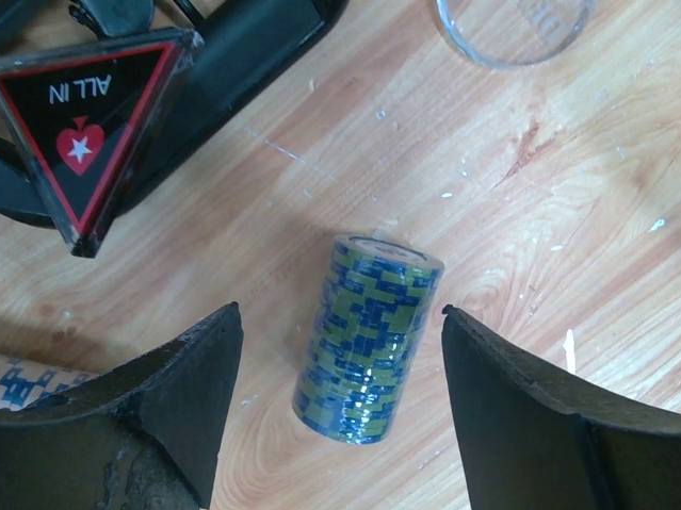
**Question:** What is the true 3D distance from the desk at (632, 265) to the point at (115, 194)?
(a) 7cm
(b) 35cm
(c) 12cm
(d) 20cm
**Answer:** d

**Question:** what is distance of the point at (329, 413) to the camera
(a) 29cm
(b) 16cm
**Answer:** b

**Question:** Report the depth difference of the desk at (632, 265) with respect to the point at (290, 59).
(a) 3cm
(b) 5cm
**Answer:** b

